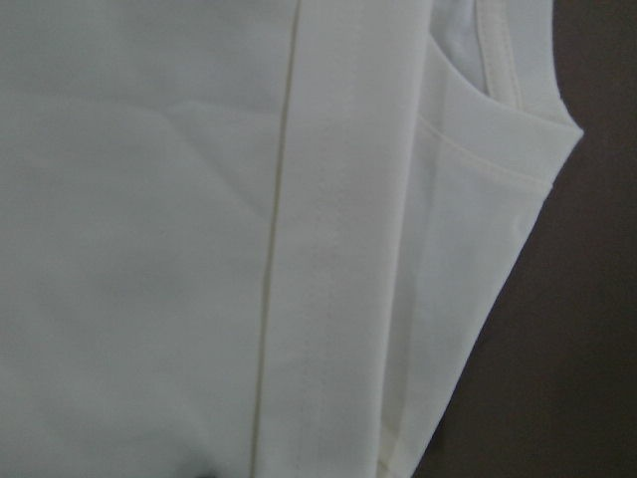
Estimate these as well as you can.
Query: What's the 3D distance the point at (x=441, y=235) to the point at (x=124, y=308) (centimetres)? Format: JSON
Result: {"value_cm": 10.4}
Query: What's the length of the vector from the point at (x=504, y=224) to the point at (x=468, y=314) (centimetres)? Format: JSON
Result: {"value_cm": 3.4}
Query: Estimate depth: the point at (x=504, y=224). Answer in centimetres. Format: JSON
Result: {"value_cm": 16.2}
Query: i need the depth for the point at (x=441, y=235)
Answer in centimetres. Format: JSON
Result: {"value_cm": 15.8}
